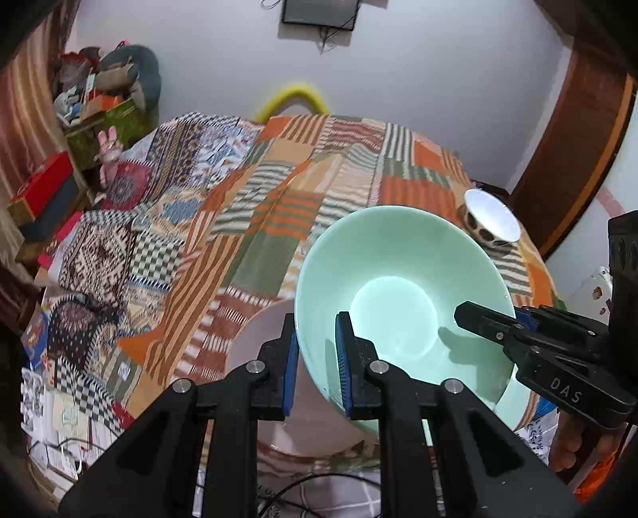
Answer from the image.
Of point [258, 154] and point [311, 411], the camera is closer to point [311, 411].
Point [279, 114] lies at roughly 132.9 cm from the camera.
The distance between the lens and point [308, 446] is 18.5 cm.
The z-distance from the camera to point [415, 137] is 73.8 cm.
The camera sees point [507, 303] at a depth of 13.2 cm.
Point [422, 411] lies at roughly 6.1 cm from the camera.
